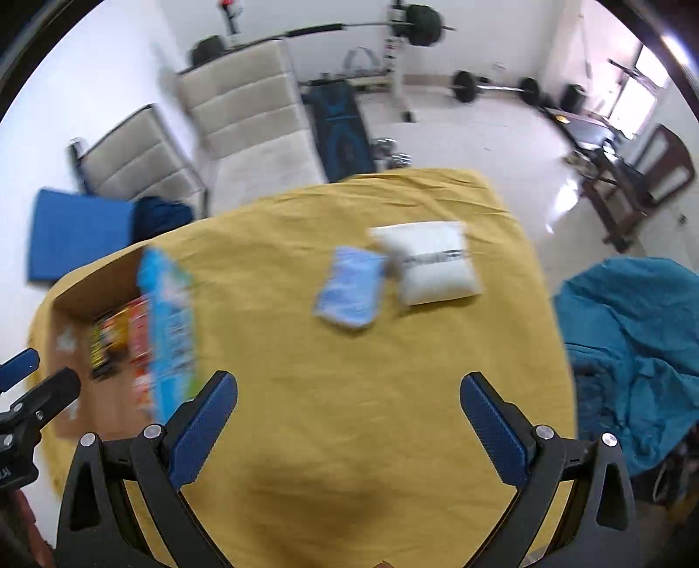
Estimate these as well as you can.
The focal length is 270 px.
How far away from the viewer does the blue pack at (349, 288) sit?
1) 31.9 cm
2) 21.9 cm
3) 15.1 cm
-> 1
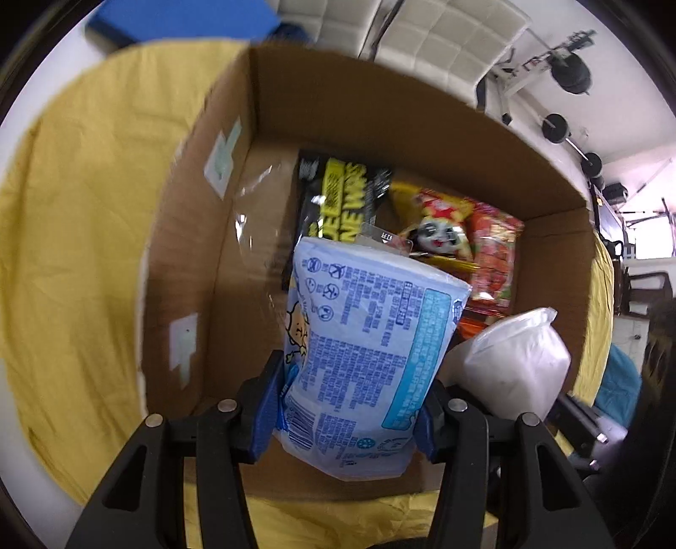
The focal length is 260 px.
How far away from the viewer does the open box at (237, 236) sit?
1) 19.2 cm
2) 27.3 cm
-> 1
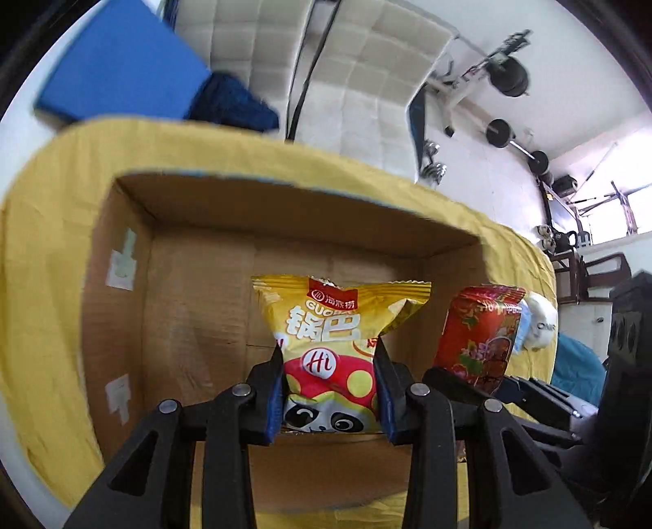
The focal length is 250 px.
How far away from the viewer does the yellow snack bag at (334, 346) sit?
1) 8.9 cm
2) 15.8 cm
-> 1
